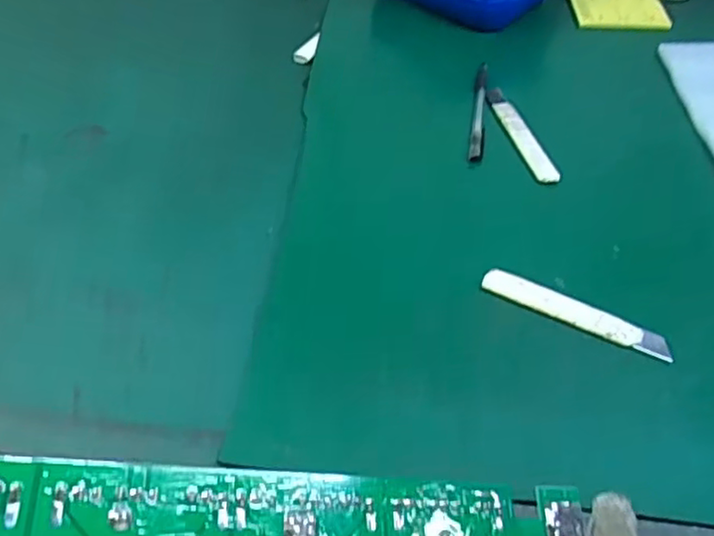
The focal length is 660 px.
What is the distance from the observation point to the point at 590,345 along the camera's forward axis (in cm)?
47.7

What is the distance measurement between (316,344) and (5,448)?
21.1cm

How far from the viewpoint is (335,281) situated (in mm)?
524

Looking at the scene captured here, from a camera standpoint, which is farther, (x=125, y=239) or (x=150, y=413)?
(x=125, y=239)

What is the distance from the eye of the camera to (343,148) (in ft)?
2.021

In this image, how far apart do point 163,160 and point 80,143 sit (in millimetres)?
83

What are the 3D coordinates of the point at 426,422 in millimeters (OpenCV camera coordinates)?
(48, 106, 449)

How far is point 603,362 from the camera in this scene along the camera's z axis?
472mm

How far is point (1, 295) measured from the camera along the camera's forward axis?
0.506m

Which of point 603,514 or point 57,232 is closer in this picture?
point 603,514

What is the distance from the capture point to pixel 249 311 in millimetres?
489

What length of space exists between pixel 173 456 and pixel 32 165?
32.9cm

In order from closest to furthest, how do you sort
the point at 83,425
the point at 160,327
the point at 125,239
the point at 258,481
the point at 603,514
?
the point at 258,481 < the point at 603,514 < the point at 83,425 < the point at 160,327 < the point at 125,239

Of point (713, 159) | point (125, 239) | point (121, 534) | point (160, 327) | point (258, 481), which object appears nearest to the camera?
point (121, 534)

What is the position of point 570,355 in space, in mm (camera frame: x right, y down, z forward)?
(155, 63, 476)

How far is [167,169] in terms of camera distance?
0.594 meters

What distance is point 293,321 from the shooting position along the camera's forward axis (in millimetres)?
488

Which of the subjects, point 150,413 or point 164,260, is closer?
point 150,413

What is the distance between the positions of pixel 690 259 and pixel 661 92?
9.37 inches

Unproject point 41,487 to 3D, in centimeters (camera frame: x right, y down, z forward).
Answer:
(-9.3, 6.4, 19.2)

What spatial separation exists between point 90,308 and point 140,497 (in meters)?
0.320

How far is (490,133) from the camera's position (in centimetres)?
62.8

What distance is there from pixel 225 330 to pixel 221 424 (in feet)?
0.253
